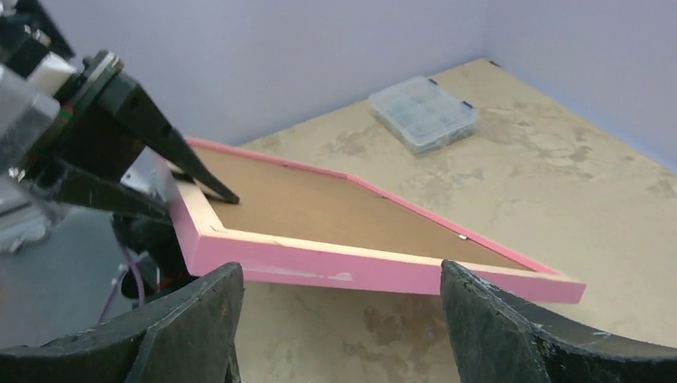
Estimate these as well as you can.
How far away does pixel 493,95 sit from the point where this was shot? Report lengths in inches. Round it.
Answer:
33 in
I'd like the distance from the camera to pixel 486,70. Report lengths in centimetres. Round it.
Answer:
90 cm
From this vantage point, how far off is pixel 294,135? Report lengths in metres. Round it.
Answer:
0.86 m
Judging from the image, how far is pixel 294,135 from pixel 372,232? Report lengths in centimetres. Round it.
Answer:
57 cm
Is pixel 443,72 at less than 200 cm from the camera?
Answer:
yes
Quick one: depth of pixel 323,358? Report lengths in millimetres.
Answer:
487 mm
